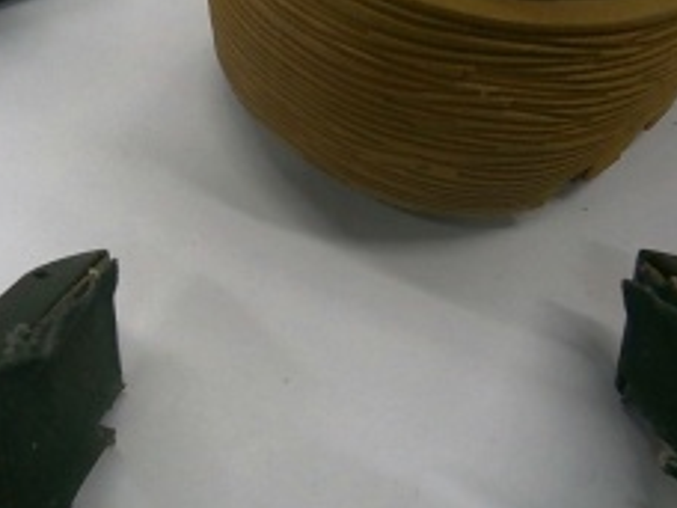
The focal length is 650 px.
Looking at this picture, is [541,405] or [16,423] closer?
[16,423]

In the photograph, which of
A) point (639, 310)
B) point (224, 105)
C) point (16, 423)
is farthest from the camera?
point (224, 105)

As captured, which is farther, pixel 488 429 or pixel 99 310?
pixel 488 429

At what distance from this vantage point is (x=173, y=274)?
0.368 ft

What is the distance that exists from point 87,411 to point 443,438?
0.053 meters

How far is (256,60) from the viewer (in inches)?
3.83

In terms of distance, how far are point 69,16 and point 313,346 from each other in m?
0.095

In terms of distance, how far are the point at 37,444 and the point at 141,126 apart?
0.077 m

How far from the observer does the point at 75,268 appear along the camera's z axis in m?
0.080

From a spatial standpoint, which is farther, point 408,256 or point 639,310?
point 408,256

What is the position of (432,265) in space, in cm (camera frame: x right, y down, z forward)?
(1.6, 0.2, 11.5)

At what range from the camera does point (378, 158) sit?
3.78 inches

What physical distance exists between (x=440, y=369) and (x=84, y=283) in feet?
0.188

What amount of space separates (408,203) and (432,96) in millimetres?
23

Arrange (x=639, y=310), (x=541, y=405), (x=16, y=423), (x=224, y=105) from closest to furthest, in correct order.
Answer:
1. (x=16, y=423)
2. (x=639, y=310)
3. (x=541, y=405)
4. (x=224, y=105)

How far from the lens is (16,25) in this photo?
0.458ft

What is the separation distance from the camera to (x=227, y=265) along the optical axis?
0.372ft

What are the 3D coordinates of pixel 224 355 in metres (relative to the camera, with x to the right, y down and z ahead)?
(-0.019, 0.017, 0.105)

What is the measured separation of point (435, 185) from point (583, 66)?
0.088 ft

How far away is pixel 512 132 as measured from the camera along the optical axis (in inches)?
3.45

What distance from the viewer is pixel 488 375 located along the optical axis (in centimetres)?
10.6

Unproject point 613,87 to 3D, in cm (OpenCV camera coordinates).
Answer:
(3.6, -2.2, 8.5)

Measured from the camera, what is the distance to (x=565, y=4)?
7.6 cm
